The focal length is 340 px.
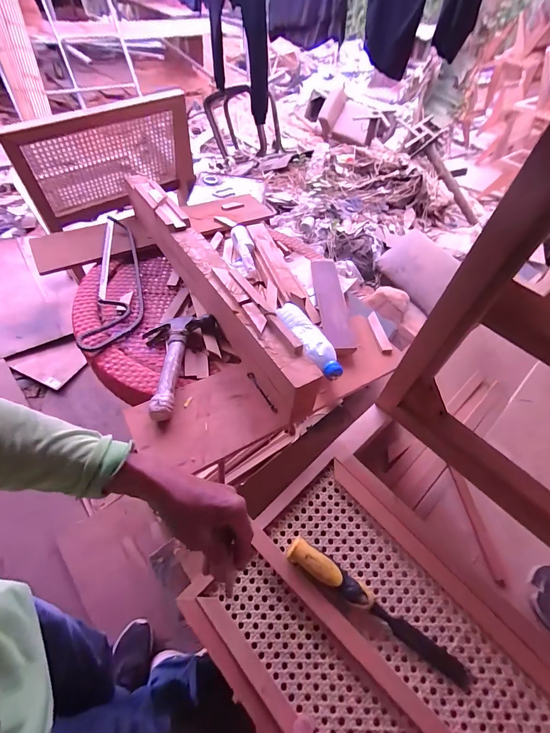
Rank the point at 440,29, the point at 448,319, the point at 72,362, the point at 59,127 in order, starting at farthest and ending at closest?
the point at 72,362 > the point at 440,29 > the point at 59,127 > the point at 448,319

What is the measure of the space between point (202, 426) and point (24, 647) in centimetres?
34.4

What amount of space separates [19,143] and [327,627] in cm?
110.9

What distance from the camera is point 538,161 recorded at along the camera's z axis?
25.9 cm

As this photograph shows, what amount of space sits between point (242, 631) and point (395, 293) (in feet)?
5.404

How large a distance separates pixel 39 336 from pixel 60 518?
2.639 ft

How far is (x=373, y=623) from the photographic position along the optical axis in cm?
42.2

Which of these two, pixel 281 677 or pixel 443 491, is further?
pixel 443 491

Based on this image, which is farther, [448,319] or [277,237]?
[277,237]

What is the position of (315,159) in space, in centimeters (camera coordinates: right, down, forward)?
(27.2, -139.8, 226.7)

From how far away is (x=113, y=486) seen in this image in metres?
0.351

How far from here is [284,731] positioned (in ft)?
1.187

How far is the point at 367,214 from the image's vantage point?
203.6 cm

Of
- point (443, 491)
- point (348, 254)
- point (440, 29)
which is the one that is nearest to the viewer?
point (443, 491)

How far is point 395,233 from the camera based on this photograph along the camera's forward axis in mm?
1971

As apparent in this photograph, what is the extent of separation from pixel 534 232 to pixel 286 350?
314 mm

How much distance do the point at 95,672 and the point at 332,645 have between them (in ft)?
1.836

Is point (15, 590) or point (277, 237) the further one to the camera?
point (277, 237)

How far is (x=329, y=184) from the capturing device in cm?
219.2

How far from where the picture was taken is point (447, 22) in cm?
98.4

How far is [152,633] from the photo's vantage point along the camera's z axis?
40.24 inches

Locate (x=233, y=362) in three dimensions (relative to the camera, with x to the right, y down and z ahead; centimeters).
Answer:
(-7.8, -0.7, 63.2)

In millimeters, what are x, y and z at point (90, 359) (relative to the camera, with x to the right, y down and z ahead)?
(-340, -14, 620)
